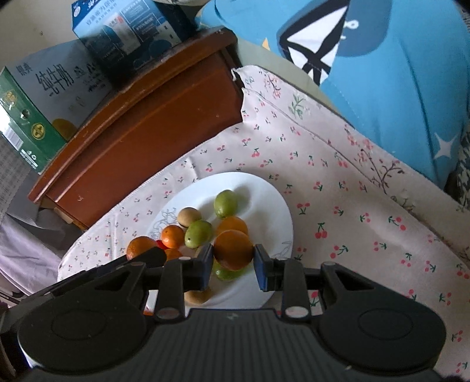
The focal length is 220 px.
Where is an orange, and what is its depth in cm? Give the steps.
Location: (232, 246)
Endpoints: (233, 229), (233, 270)
Size in pixels = 270 - 229 = 41 px
Actual size ~ 2.6 cm
Distance from the camera = focal length * actual size / size in pixels = 220 * 2.6 / 41 = 14.0 cm
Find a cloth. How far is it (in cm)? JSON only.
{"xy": [394, 75], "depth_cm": 7.9}
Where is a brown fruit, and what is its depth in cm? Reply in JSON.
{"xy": [141, 244], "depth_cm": 18.3}
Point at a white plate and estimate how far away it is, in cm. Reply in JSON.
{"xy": [265, 211], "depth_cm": 23.9}
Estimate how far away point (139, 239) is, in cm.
18.8
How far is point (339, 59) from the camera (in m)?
0.110
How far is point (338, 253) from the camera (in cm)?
18.2
